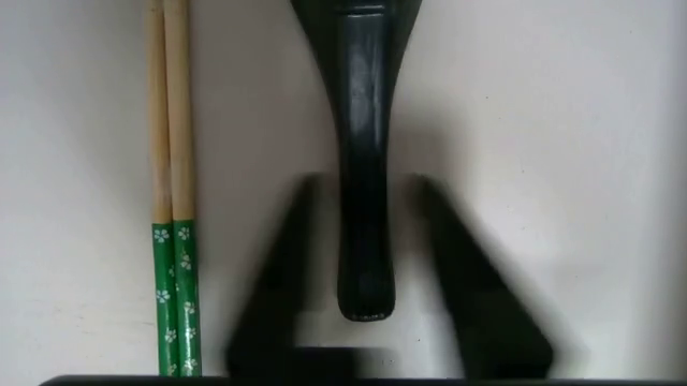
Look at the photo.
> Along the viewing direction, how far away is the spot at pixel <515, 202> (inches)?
6.0 in
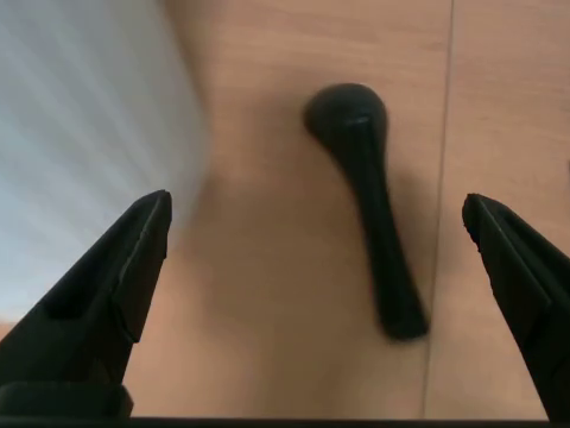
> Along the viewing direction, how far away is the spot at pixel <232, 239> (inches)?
9.3 in
